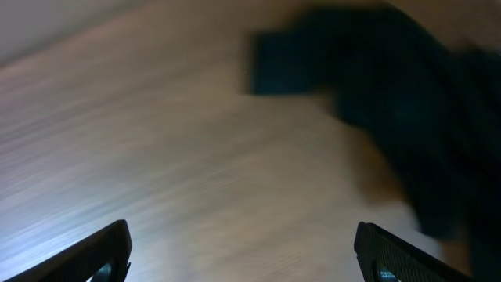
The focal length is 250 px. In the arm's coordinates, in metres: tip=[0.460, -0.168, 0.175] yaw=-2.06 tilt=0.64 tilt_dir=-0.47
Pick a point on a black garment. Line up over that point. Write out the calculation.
Black garment: at (418, 94)
Going straight down, the gripper lands at: (250, 208)
Gap right in the picture ≈ 0.164 m
Gap up in the picture ≈ 0.111 m
Picture right, in the arm's axes = (cos(yaw), sin(yaw)) = (cos(-2.06), sin(-2.06)) = (-0.470, -0.883)
Picture up, in the arm's axes = (-sin(yaw), cos(yaw)) = (0.883, -0.470)
Move = gap right × picture right + gap up × picture up = 0.164 × (-0.470, -0.883) + 0.111 × (0.883, -0.470) = (0.021, -0.197) m
Target = tip + move = (0.460, -0.168) + (0.021, -0.197) = (0.481, -0.365) m
Length of the move = √(0.021² + (-0.197)²) = 0.198 m
Lined up before the move (within 0.02 m)? 0.198 ≥ 0.02, so no
